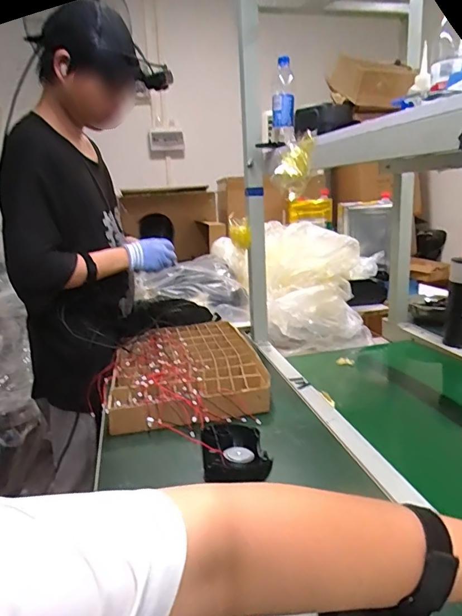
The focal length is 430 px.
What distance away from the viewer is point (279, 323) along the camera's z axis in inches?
49.84

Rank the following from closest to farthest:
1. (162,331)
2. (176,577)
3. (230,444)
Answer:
(176,577), (230,444), (162,331)

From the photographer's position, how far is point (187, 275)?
1445 millimetres

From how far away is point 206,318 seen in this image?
4.396 ft

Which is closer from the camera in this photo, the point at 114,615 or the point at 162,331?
the point at 114,615

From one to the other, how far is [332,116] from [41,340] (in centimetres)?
84.9

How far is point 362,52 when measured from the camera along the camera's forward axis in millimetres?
1100

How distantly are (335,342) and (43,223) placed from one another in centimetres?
89.2

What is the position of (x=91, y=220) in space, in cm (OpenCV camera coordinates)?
(-31.7, -19.9, 97.7)

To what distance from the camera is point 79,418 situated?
1.063 m

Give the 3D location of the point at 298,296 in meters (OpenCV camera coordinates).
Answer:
(0.198, -0.033, 1.250)

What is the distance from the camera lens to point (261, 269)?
3.843 ft

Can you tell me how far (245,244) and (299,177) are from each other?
0.321m

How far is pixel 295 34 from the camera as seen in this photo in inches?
40.04

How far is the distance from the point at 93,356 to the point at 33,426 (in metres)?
0.472

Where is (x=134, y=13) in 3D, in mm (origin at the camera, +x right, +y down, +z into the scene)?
(-527, -1613, 2345)

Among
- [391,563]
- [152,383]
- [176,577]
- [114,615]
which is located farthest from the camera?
[152,383]

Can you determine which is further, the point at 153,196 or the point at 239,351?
the point at 153,196

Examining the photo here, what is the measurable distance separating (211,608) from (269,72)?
1095mm

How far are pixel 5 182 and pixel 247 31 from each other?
0.630 meters

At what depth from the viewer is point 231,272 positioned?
153.9cm

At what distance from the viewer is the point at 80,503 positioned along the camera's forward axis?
0.822 feet

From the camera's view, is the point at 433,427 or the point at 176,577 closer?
the point at 176,577
